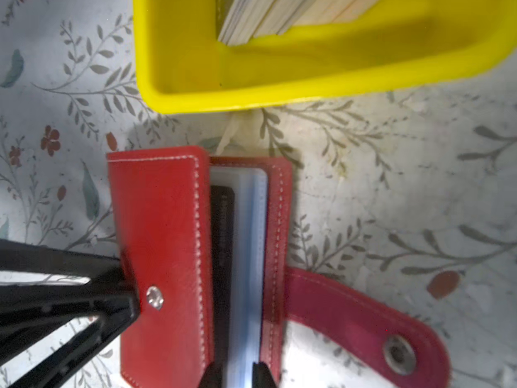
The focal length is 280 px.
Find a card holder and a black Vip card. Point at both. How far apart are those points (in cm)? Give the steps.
Card holder: pixel (159, 178), depth ≈ 9.5 cm
Black Vip card: pixel (223, 196), depth ≈ 9.7 cm
Offset across the image ≈ 2.2 cm
Depth offset = 9.7 - 9.5 = 0.2 cm
Straight-line distance = √(offset across the image² + depth offset²) = √(2.2² + 0.2²) = 2.2 cm
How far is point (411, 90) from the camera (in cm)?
9.4
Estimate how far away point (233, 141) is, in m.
0.120
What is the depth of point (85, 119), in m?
0.152
